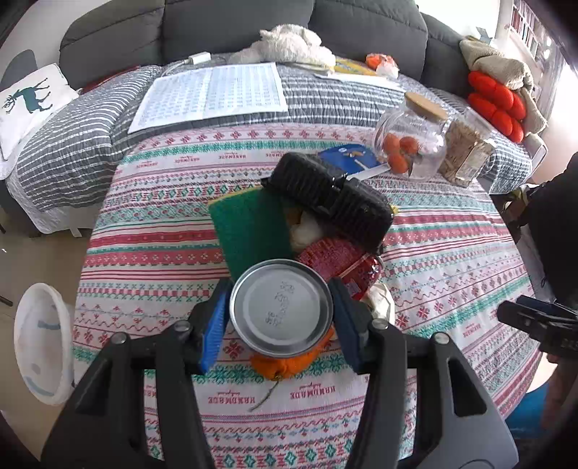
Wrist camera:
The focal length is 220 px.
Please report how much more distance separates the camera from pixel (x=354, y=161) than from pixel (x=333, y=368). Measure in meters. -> Around 0.138 metres deeper.
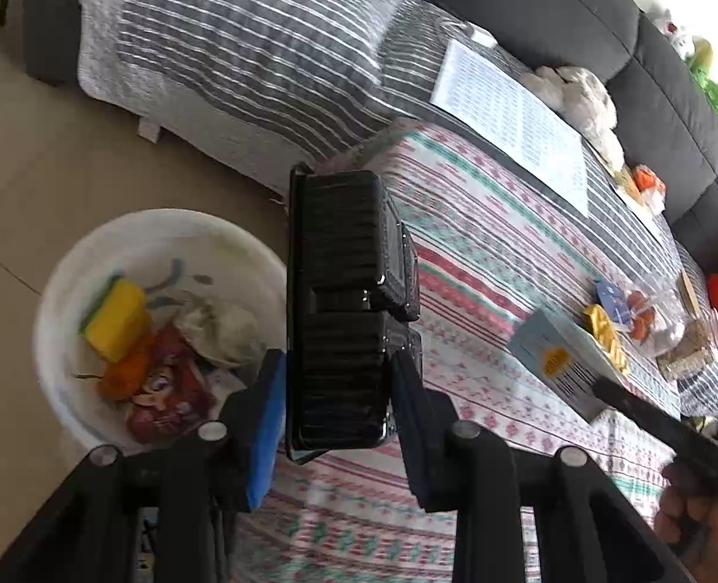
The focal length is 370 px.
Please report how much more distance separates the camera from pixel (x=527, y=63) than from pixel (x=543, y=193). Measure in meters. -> Around 0.245 metres deeper.
